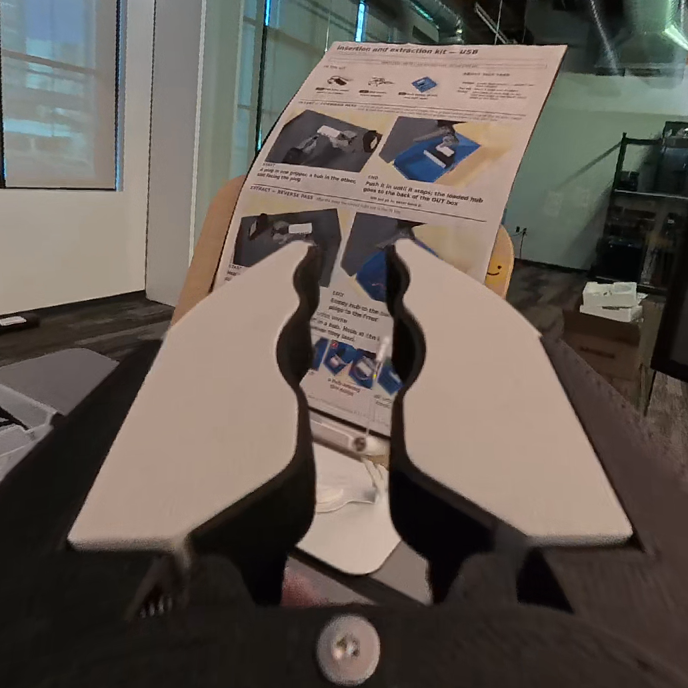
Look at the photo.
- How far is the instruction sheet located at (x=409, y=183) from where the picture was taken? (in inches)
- About 19.4 inches
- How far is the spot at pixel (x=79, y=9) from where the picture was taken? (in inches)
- About 114.7 inches
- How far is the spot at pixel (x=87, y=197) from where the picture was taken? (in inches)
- About 127.6 inches
